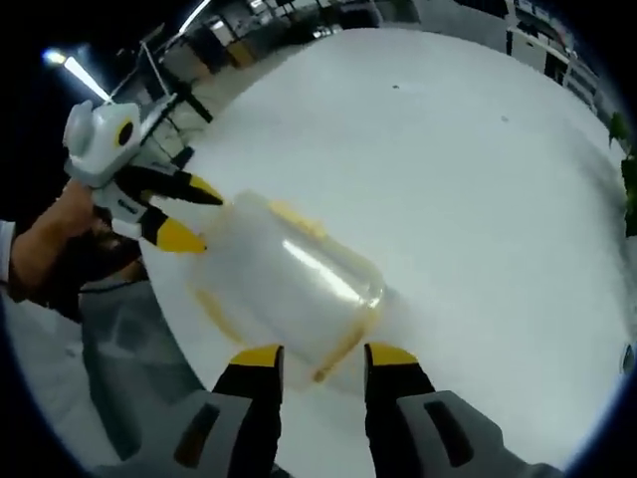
**Given pixel 246,147 and pixel 183,344, return the one farther from the camera.**
pixel 246,147

**Pixel 243,77 — depth?**
2183 mm

**In terms of distance to the camera, which is greater: pixel 462,216 or pixel 388,91?**
pixel 388,91

**Need depth of pixel 394,161 from the camera.**
241 mm

**i need the depth for pixel 237,291**
249 mm

